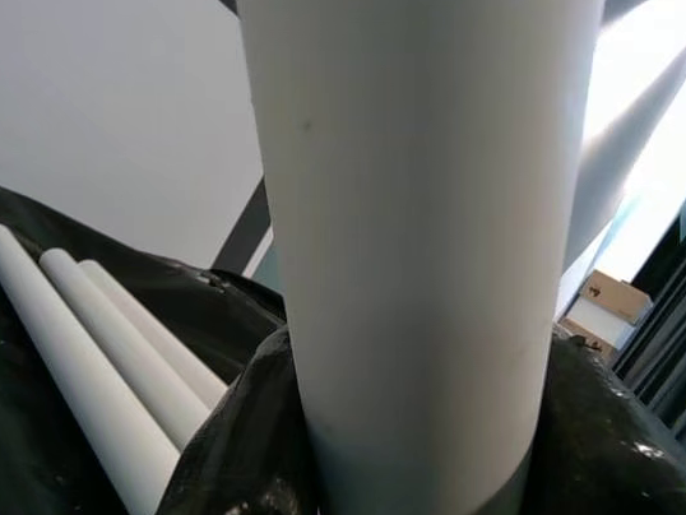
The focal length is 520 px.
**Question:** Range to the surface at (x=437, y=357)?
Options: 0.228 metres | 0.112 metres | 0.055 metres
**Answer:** 0.055 metres

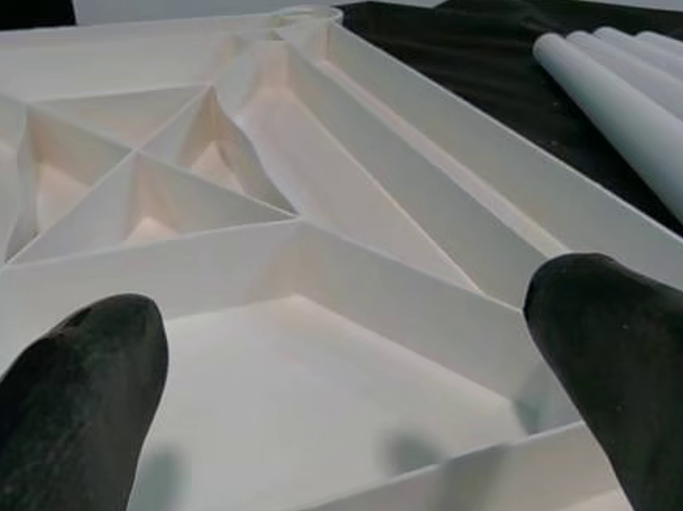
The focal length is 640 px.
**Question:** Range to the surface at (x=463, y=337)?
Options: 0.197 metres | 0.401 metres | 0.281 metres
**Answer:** 0.197 metres

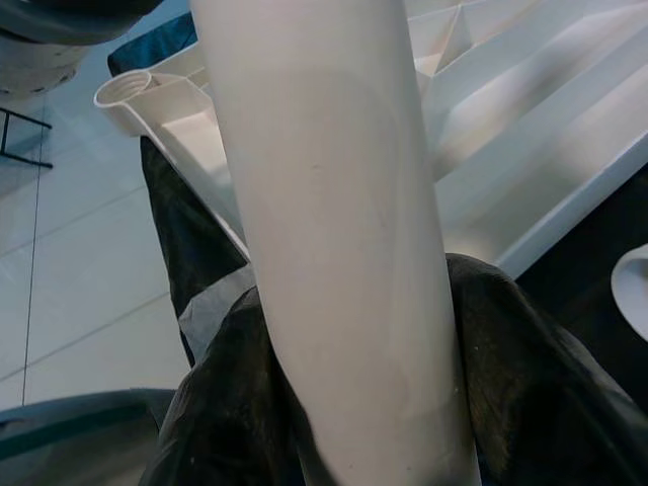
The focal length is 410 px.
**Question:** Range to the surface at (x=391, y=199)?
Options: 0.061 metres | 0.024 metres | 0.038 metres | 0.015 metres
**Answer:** 0.061 metres

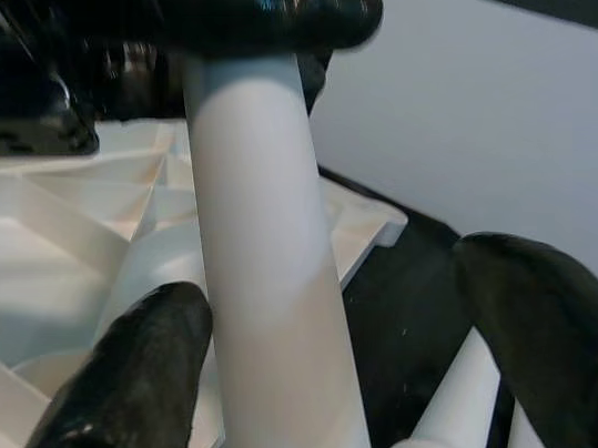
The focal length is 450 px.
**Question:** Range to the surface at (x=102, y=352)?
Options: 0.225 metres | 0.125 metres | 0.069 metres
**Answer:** 0.069 metres

